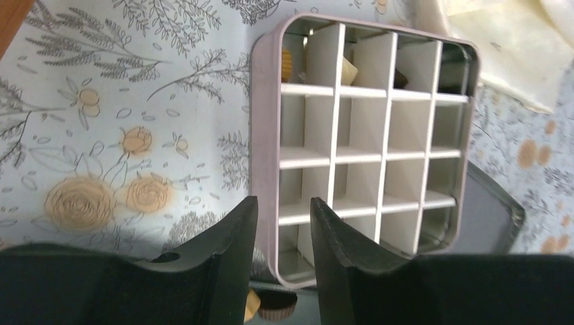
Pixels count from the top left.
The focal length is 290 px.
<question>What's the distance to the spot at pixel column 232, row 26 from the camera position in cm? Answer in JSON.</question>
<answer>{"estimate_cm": 21.0}</answer>
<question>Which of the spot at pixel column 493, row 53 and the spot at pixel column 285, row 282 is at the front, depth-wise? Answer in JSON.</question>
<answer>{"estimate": "spot at pixel column 285, row 282"}</answer>
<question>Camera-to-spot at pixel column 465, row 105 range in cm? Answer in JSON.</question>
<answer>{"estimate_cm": 24.7}</answer>
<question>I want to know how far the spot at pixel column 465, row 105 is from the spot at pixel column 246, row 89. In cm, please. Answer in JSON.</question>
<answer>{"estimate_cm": 18.5}</answer>
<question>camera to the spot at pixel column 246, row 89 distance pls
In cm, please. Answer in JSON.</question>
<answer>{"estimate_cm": 22.3}</answer>
